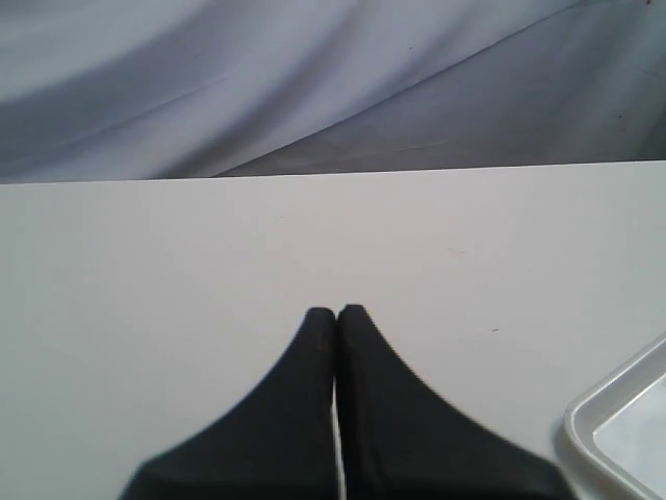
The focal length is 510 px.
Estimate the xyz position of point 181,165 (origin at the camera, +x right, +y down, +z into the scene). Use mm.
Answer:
(-310, -129, 1066)

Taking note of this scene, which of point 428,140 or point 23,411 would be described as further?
point 428,140

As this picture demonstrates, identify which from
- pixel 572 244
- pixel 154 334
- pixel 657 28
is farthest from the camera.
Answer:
pixel 657 28

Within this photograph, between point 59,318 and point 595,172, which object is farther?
point 595,172

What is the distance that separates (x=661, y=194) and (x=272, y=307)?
486mm

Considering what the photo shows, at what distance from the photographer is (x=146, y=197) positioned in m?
0.668

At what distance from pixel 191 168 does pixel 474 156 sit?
0.659 metres

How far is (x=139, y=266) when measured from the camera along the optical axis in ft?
1.710

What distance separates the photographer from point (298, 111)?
1134 mm

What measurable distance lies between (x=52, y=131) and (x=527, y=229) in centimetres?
82.3

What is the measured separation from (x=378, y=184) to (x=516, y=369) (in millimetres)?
341

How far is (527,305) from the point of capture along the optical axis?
43.6cm

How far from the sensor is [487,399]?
35.1cm

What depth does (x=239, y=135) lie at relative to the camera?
1.098 m

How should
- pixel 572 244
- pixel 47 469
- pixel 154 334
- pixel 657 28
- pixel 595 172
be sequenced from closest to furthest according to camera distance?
pixel 47 469 < pixel 154 334 < pixel 572 244 < pixel 595 172 < pixel 657 28

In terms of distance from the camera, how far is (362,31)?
3.530ft

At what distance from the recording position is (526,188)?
2.098 ft

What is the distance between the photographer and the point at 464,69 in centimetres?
114.4

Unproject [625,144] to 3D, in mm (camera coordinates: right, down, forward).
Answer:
(732, -205, 1285)

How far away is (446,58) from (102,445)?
1.026 m

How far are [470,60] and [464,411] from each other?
960 mm

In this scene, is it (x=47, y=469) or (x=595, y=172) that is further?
(x=595, y=172)

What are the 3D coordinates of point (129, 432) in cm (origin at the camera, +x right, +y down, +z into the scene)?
(-13.3, 13.6, 34.1)
